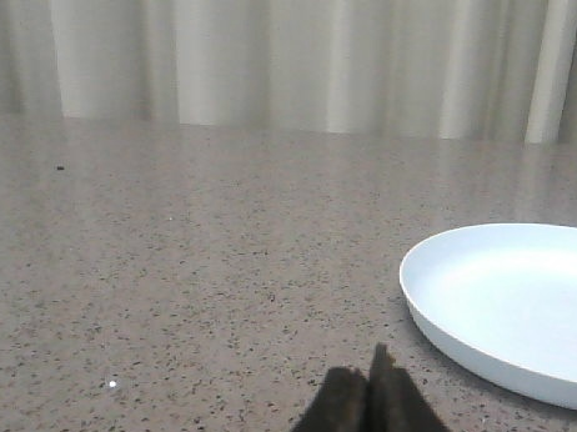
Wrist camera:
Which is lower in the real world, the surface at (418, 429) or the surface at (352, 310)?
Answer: surface at (352, 310)
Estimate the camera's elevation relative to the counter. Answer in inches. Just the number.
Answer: 6.1
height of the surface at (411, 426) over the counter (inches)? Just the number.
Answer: 3.7
